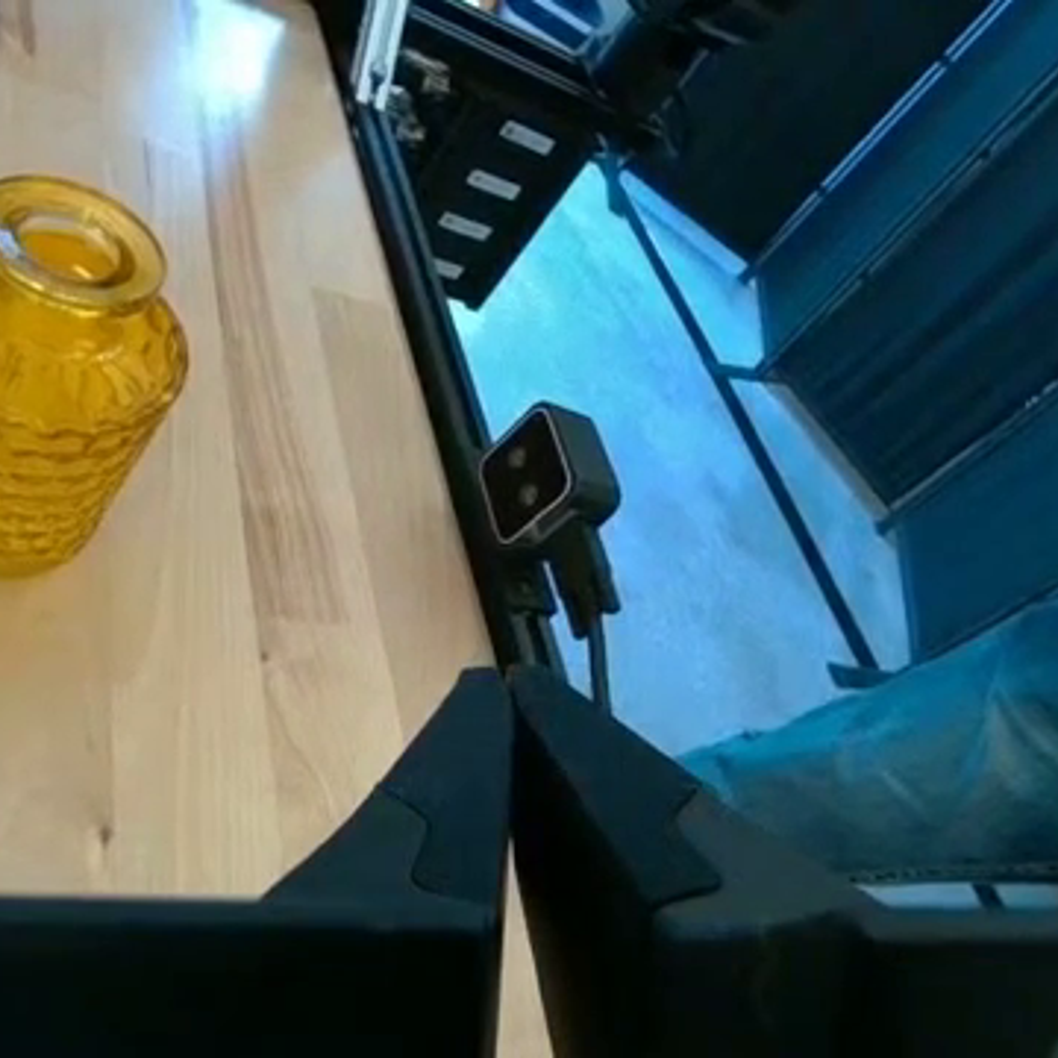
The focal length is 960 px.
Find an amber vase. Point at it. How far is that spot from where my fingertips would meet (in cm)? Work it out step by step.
Where the fingertips would meet: at (499, 706), depth ≈ 11.0 cm
Amber vase: at (33, 327), depth ≈ 22.2 cm
Forward = object depth - fingertip depth = 22.2 - 11.0 = 11.2 cm
Right of the fingertips ≈ -9.8 cm
Down from the fingertips ≈ -6.9 cm
Distance = sqrt(forward^2 + right^2 + down^2) = sqrt(11.2^2 + (-9.8)^2 + (-6.9)^2) = 16.4 cm
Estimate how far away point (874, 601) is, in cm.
223.0
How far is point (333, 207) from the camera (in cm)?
48.5
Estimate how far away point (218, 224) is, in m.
0.427
